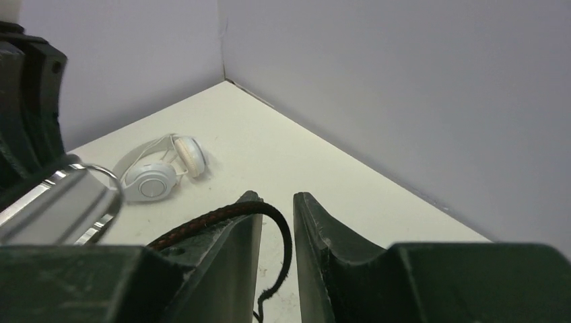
Operator: Check which of the spot at pixel <62, 193> and the small white headphones @ <161, 175> is farther from the camera.
Robot: The small white headphones @ <161, 175>.
Operator: How far back from the lens is the spot at pixel <444, 138>? Use cm.
Robot: Roughly 53.6 centimeters.
Operator: how much deeper in the frame is the spot at pixel <168, 194> than the spot at pixel <71, 198>
Use cm.
Robot: Roughly 46.4 centimeters.
Operator: what is distance of the spot at pixel <490, 296> to the camera
Use cm.
Robot: Roughly 3.1 centimeters.
Operator: how far away is the small white headphones @ <161, 175> from the spot at pixel <490, 296>
Use cm.
Robot: Roughly 57.2 centimeters.
